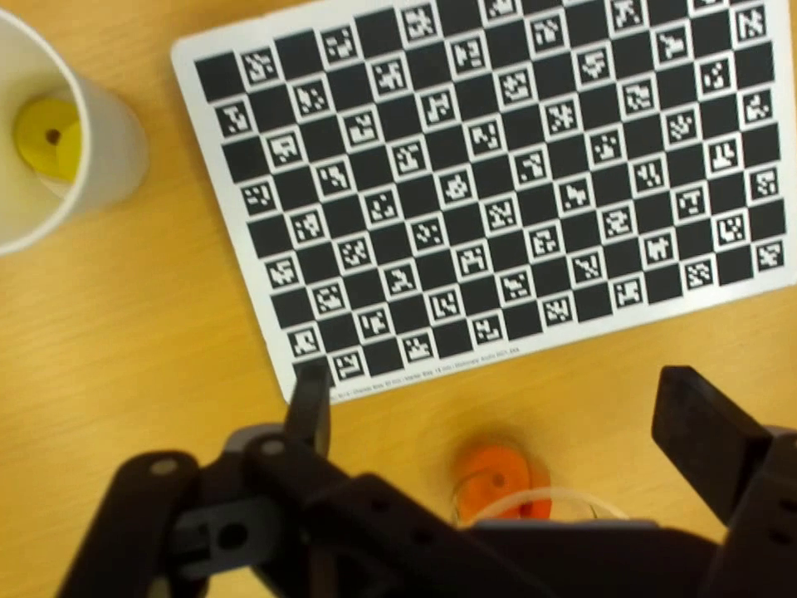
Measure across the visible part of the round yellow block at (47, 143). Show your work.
True size ≈ 3.7 cm
Opposite edges: (47, 98), (47, 176)
Size in pixels = 176 − 98 = 78 px
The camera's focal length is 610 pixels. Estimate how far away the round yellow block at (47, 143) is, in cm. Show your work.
Distance = focal length × true size ÷ size in pixels = 610 × 3.7 ÷ 78 = 28.9 cm
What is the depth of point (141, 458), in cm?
10.7
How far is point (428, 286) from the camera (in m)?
0.329
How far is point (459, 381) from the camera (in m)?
0.352
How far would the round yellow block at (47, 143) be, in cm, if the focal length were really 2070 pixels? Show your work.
Distance = focal length × true size ÷ size in pixels = 2070 × 3.7 ÷ 78 = 98.2 cm
